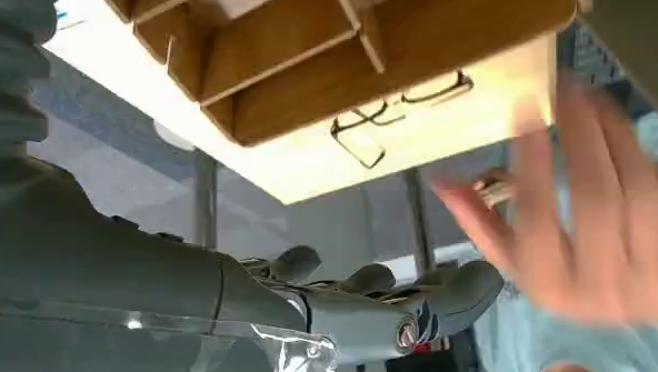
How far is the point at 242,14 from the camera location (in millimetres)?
288

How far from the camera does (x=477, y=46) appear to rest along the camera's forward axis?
22.8 cm

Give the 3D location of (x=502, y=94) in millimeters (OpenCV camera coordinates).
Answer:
(189, -99, 502)

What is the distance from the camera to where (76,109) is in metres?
1.733

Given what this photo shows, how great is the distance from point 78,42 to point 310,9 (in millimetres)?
234

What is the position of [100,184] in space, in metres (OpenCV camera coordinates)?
(-1.013, -0.009, 2.236)

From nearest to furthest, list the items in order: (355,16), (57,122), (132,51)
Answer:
(355,16), (132,51), (57,122)

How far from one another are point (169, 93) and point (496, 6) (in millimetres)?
329

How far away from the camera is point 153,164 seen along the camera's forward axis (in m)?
2.109

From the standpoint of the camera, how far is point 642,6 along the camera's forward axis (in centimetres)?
29.6

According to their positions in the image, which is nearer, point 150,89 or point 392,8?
point 392,8

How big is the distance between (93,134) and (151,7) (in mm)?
1826

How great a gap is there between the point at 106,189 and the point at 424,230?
151.0 cm

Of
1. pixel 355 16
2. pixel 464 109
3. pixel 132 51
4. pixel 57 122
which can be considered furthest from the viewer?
pixel 57 122

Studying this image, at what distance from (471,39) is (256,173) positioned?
0.426 meters

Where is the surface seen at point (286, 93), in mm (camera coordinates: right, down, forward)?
(-25, -55, 286)

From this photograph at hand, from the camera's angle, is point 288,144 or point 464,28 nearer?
point 464,28

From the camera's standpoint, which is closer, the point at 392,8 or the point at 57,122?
the point at 392,8

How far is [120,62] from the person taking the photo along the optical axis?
418mm

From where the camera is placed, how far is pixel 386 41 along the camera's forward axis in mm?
259

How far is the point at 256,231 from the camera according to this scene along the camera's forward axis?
9.488ft

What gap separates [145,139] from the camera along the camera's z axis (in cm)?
193.0

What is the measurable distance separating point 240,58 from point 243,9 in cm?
3.6
